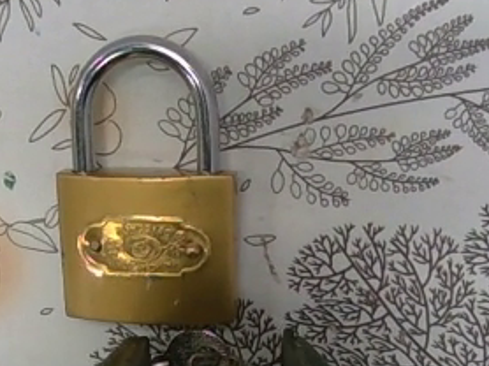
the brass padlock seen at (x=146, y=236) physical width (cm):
4
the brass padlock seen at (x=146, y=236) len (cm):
6
